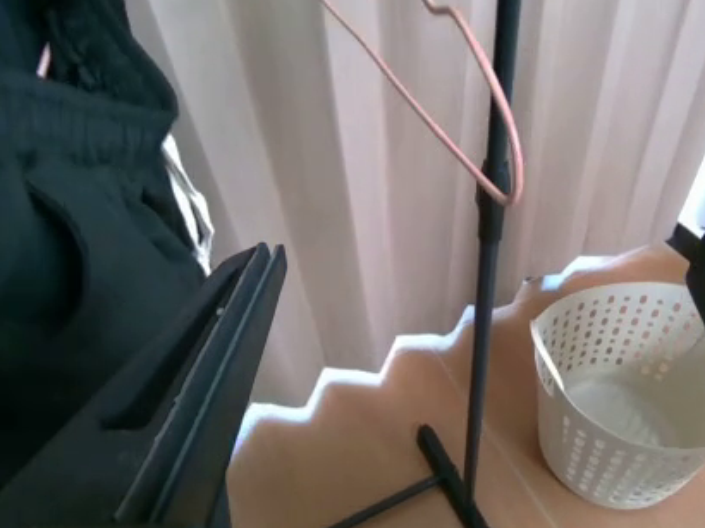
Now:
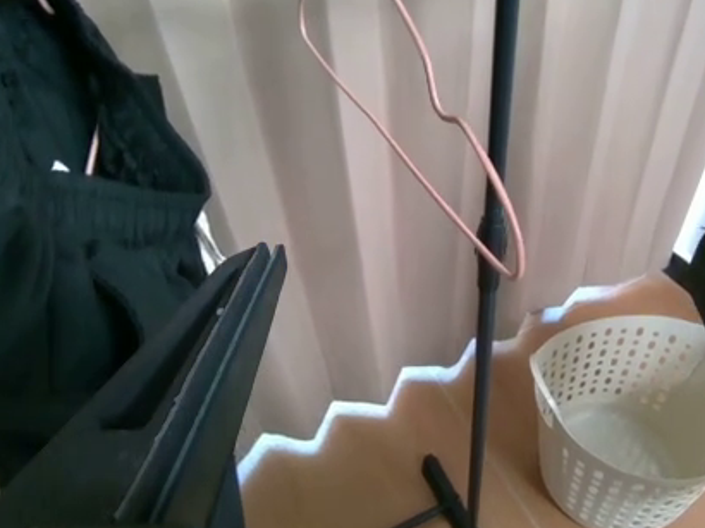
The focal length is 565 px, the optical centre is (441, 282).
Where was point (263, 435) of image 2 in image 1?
[253, 405]
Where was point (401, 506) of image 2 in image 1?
[395, 477]
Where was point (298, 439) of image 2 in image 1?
[289, 407]
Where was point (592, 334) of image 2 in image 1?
[594, 301]
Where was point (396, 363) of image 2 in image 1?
[390, 332]
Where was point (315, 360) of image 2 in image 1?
[306, 327]
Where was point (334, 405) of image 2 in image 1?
[326, 372]
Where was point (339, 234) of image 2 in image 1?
[330, 192]
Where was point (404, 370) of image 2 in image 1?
[399, 338]
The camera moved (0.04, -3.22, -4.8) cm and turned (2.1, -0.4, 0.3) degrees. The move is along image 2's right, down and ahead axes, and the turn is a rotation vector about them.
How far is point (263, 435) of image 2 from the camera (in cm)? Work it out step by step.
In image 1: (253, 405)
Lens distortion: small
With the camera's turn undone = (253, 405) rotated by (-2.1, 0.4, -0.3) degrees = (256, 428)
Disparity in x = 256 - 263 = -7 px, too small to triangulate
Depth by eye ≈ 136.4 cm
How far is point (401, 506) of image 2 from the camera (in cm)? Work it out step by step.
In image 1: (395, 477)
Lens distortion: small
With the camera's turn undone = (395, 477) rotated by (-2.1, 0.4, -0.3) degrees = (399, 501)
Disparity in y = 501 - 506 = -5 px, too small to triangulate
Depth by eye ≈ 124.0 cm
